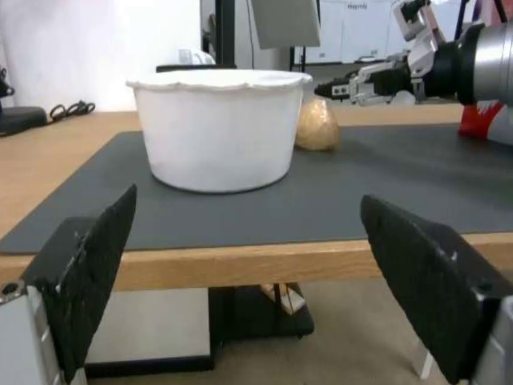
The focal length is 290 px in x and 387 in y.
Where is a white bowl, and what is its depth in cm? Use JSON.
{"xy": [220, 126], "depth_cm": 30.0}
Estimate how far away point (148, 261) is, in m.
0.249
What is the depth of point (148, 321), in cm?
107.0
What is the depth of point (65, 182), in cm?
37.7
